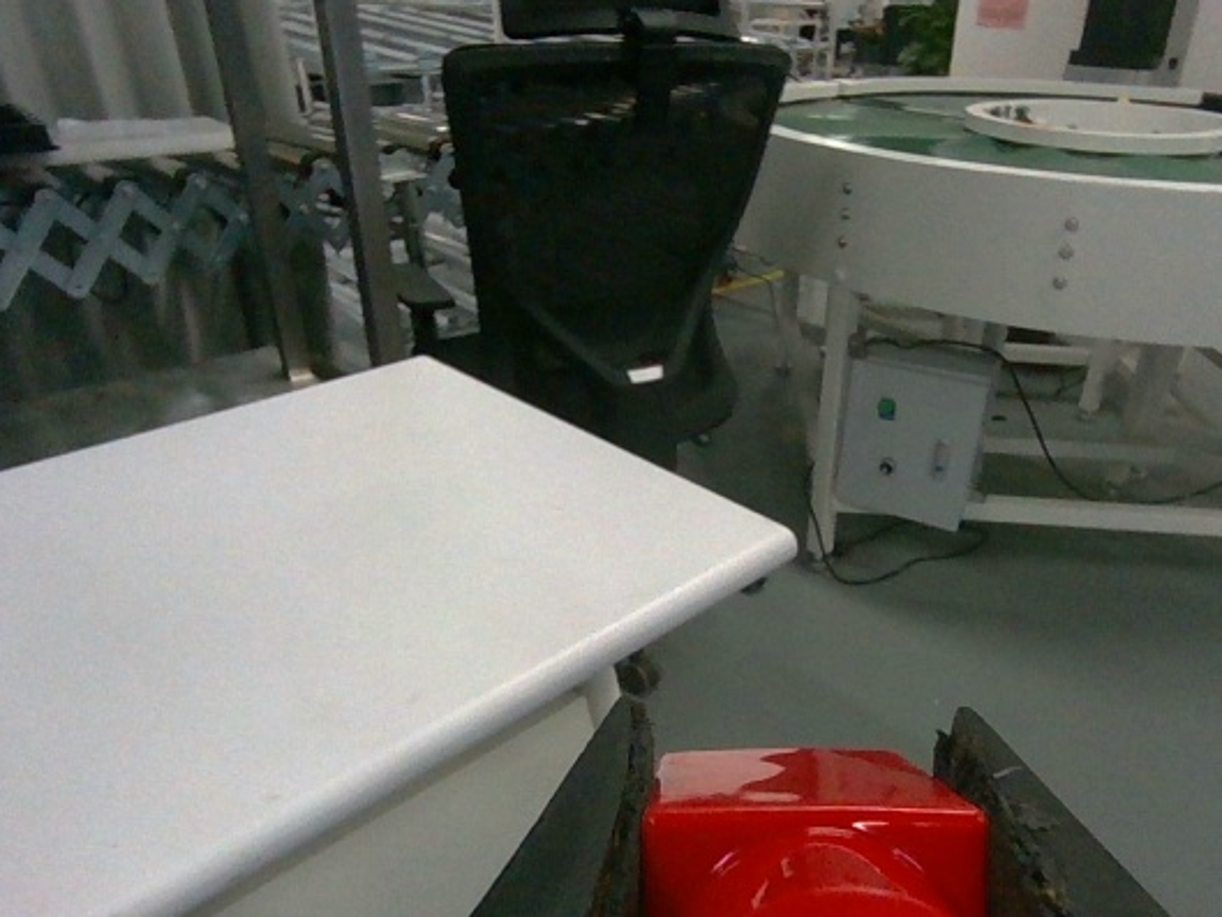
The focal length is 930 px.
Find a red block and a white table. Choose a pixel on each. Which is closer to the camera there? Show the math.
Red block: at (823, 883), depth: about 7.3 cm
White table: at (292, 583), depth: about 59.5 cm
Depths: 7.3 < 59.5
Answer: red block
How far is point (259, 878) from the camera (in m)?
0.431
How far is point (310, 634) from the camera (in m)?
0.546
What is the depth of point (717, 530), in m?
0.650
